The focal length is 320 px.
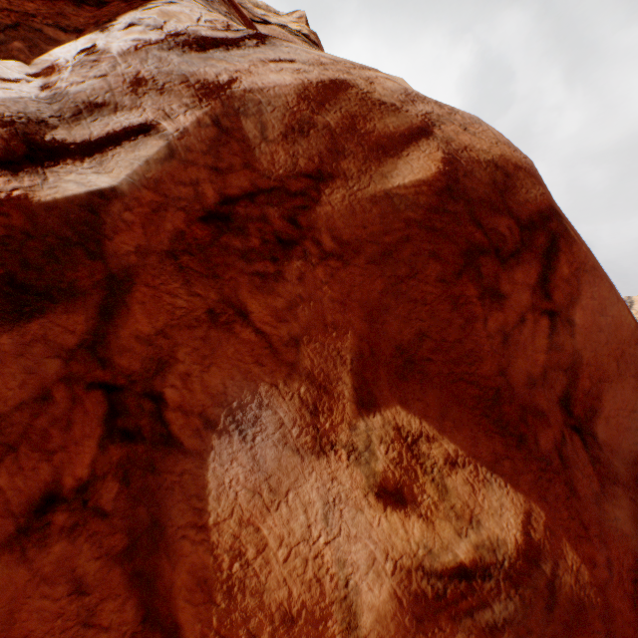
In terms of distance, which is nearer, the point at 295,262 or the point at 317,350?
the point at 317,350

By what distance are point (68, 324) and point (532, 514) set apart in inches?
185

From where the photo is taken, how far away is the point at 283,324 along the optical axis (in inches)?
130

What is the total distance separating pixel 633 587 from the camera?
3.45m

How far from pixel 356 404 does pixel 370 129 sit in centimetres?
349

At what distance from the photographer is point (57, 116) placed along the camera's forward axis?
12.0 feet

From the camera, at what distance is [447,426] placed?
11.2 feet

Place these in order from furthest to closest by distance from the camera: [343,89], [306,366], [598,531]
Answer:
[343,89]
[598,531]
[306,366]

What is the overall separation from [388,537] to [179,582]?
1.64 meters

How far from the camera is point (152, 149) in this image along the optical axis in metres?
3.41

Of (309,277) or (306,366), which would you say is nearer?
(306,366)

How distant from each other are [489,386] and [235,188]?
371 centimetres

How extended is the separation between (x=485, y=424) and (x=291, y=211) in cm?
329

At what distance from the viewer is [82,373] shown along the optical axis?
8.48 ft

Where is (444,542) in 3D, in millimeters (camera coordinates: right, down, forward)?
(1109, 1984, 2828)

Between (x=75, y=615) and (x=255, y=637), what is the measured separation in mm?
1174

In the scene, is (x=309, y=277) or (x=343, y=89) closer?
(x=309, y=277)

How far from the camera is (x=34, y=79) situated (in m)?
3.98

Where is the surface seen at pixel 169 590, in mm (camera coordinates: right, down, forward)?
(-1064, 1939, 2277)

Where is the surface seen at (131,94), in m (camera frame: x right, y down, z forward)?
(-2.27, -2.71, 3.85)

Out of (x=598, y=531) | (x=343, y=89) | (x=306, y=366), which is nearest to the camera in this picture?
(x=306, y=366)

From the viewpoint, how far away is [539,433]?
3717mm

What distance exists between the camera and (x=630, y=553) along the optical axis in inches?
142
